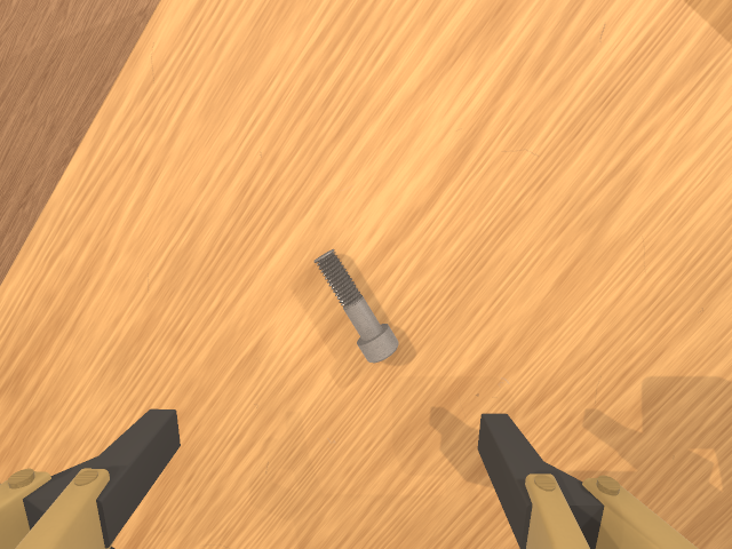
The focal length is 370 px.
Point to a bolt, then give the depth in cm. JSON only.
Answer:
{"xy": [358, 311], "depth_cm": 24.0}

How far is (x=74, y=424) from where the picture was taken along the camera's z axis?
0.910 ft

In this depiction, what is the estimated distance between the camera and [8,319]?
26.2 cm

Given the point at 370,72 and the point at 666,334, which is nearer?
the point at 370,72

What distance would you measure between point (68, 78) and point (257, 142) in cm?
111.4

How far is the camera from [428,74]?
9.14 inches

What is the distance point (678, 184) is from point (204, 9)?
1.051 feet

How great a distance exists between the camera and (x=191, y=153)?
24.1 cm

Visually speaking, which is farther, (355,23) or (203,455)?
(203,455)

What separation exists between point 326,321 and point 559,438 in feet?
0.641

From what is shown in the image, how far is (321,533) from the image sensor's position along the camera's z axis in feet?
0.967

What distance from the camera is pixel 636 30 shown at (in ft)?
0.746

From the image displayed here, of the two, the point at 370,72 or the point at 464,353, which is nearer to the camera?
the point at 370,72

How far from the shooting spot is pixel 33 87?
38.72 inches

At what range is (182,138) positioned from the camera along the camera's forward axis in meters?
0.239

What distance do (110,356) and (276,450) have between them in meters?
0.138

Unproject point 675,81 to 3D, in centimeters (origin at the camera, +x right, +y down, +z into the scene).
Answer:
(19.3, -12.0, 23.3)

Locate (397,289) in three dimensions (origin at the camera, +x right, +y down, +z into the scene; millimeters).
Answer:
(22, 11, 258)
